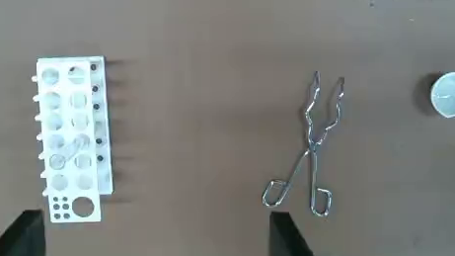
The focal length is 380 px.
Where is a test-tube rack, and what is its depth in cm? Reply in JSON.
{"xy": [72, 138], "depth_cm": 50.8}
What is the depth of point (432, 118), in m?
0.598
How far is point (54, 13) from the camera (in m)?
0.576
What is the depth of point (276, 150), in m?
0.608
